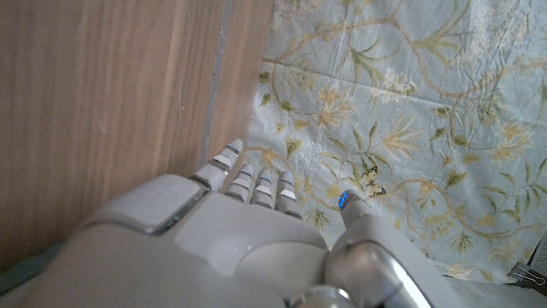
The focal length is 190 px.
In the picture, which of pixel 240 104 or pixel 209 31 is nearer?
pixel 209 31

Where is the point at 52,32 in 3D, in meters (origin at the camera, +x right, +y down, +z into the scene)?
(-0.084, -0.044, 0.071)

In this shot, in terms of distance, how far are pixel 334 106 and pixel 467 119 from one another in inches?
12.26

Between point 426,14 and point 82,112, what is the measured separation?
574mm

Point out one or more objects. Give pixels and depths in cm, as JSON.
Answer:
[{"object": "floral backdrop", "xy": [410, 111], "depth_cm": 45.4}]

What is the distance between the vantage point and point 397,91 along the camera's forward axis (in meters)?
0.45

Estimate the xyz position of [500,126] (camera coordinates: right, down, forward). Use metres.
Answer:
(0.522, -0.074, 0.445)

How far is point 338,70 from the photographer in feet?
1.46

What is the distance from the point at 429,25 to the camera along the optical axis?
1.323 feet

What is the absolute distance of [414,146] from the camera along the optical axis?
0.48 metres

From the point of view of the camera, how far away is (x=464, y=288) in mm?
580

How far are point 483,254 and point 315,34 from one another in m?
0.74

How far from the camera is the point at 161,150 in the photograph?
15.2 cm

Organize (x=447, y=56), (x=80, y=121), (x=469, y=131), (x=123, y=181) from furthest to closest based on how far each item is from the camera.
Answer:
(x=469, y=131) > (x=447, y=56) > (x=123, y=181) > (x=80, y=121)

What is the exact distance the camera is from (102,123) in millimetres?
98

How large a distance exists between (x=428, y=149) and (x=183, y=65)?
56.1cm

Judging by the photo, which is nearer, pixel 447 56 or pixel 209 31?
pixel 209 31

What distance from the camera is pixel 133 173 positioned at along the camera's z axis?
0.416 ft
